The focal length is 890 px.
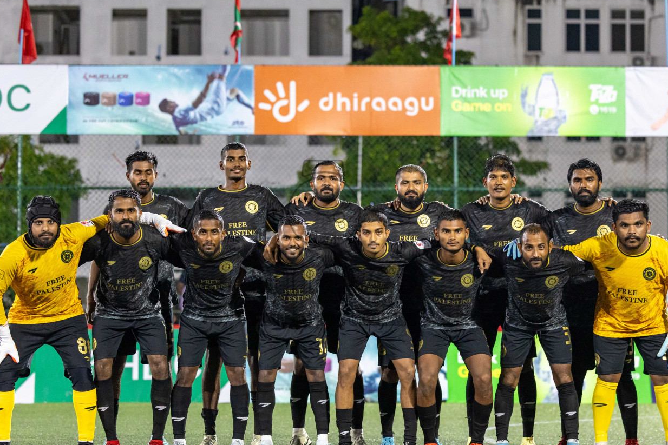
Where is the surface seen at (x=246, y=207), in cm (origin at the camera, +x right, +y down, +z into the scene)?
(-75, -13, 765)

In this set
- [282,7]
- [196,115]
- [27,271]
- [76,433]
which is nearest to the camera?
[27,271]

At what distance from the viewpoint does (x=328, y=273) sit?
24.2 feet

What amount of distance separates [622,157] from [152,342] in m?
23.8

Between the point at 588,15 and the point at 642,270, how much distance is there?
2599 centimetres

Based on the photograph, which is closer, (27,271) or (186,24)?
(27,271)

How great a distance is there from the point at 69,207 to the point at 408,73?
776 cm

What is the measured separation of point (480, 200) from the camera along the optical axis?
7.53m

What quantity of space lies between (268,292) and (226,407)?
5.46m

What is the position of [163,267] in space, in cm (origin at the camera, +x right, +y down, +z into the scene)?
(-145, 38, 759)

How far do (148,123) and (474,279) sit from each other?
7242 mm

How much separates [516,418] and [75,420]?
5270 millimetres

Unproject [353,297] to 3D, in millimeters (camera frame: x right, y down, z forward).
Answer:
(151, 588, 7012)

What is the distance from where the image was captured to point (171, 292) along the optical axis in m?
7.75

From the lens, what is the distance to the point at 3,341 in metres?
6.74

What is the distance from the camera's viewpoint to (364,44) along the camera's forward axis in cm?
2699

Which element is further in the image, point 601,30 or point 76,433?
point 601,30

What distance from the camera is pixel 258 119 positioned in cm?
1277

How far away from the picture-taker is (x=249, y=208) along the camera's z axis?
766cm

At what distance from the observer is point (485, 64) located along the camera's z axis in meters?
30.5

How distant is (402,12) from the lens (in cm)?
2662

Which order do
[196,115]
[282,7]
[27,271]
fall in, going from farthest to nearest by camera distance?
[282,7]
[196,115]
[27,271]

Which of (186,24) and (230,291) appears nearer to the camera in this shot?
(230,291)
